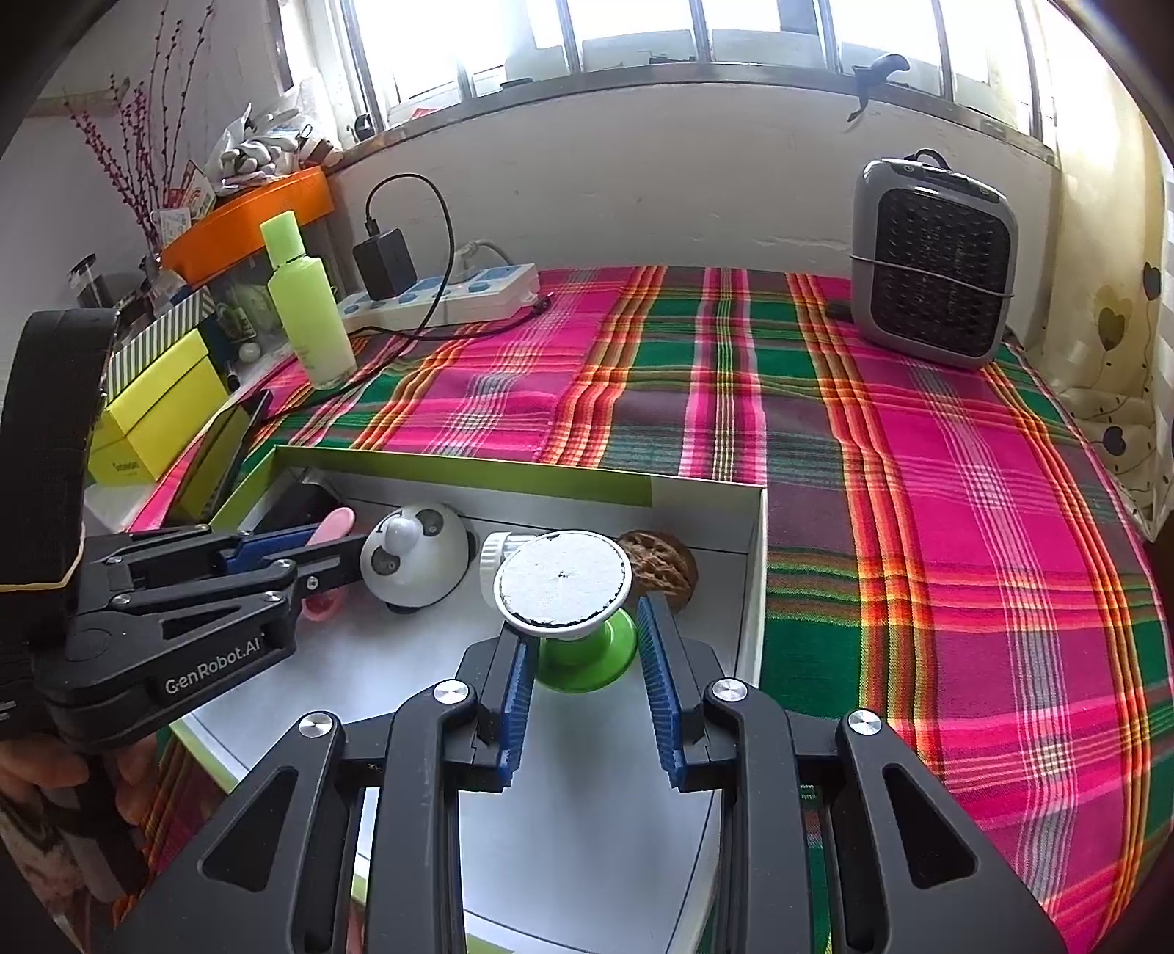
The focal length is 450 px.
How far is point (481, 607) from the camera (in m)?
0.159
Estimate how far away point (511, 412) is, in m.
0.246
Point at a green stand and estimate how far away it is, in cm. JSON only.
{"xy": [588, 664], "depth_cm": 10.9}
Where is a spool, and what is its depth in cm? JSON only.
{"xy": [564, 584], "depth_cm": 10.6}
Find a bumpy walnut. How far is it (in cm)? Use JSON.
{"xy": [662, 561], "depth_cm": 13.3}
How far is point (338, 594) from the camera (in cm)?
16.6
